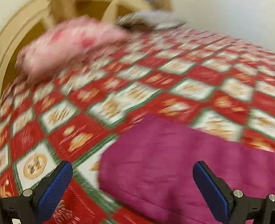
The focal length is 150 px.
Determine whether the jacket near (174, 168) is positioned at a distance of less than 310 millimeters from the camera. Return a boolean.
true
Quick one: depth of point (93, 79) (mm)? Roughly is fine. Reply in plain English.
Its depth is about 410 millimeters.
If you measured from the camera, would point (76, 113) or point (189, 59) be closer? Reply in plain English.
Point (76, 113) is in front.
how much farther is point (188, 14) compared to point (167, 130)
Give it in mm. Roughly is fine. Reply in plain English.
Estimated 1379 millimeters.
Which is closer to where the photo was taken from, the pink pillow near (69, 44) or point (128, 155)? Reply in plain English.
point (128, 155)
